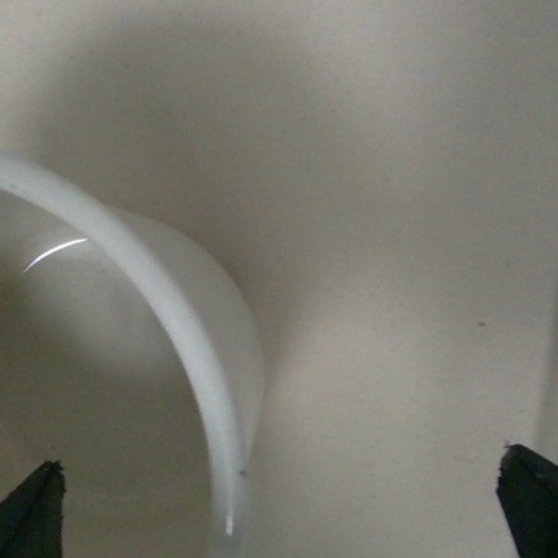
What's the approach distance from the fingertips to the plate located at (401, 267)?
6.6 centimeters
From the wrist camera, does the plate located at (401, 267) show up left or right of the gripper?
right
